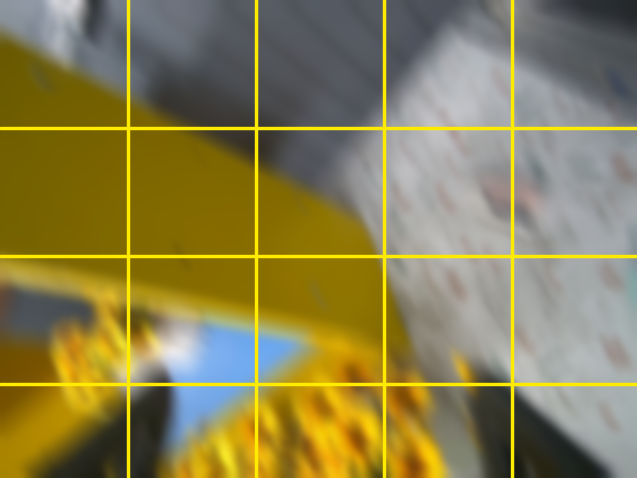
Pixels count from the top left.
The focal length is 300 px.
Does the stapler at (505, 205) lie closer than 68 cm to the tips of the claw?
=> Yes.
